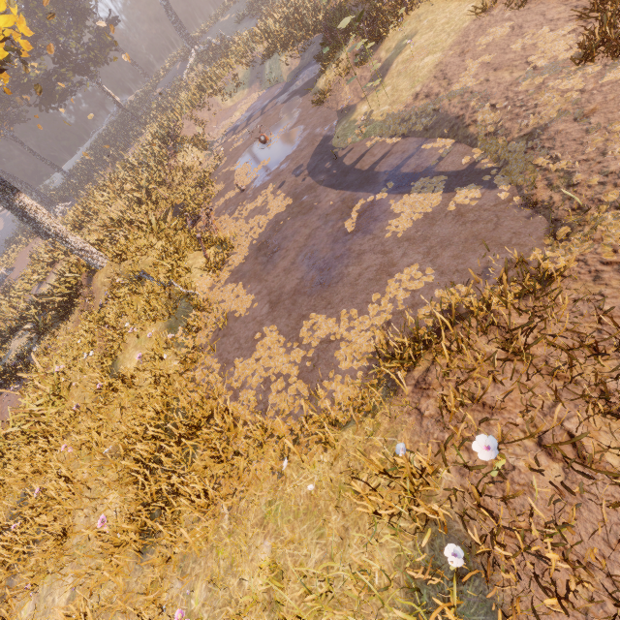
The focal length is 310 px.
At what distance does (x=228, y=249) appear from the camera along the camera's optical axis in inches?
413

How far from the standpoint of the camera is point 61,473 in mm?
7902

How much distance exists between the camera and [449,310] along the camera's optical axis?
489 centimetres

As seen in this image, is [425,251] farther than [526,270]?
Yes

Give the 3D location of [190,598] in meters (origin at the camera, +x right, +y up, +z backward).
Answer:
(-1.66, -4.01, -4.31)

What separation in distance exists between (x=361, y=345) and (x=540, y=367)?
260cm

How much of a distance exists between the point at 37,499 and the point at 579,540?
10.8 metres

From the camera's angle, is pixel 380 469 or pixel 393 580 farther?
pixel 380 469

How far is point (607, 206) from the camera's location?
4.16 m

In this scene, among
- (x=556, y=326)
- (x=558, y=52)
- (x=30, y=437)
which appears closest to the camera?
(x=556, y=326)

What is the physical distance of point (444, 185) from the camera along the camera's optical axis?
6.55 metres

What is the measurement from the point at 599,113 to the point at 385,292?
166 inches

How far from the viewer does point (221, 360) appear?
744cm

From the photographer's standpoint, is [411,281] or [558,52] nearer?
[411,281]

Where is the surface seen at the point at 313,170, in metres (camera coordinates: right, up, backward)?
(0.12, 4.77, -10.57)

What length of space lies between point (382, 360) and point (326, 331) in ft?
4.50

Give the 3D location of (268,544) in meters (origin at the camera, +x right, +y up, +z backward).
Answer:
(-0.54, -3.06, -4.04)

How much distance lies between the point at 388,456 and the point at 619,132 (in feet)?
18.3

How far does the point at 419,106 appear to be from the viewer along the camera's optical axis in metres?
8.24

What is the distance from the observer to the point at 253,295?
8.23 m

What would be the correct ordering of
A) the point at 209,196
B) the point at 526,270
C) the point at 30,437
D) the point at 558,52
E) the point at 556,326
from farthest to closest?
the point at 209,196 → the point at 30,437 → the point at 558,52 → the point at 526,270 → the point at 556,326

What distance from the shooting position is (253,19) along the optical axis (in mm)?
37312

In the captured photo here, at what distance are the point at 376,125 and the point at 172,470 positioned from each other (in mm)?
10625
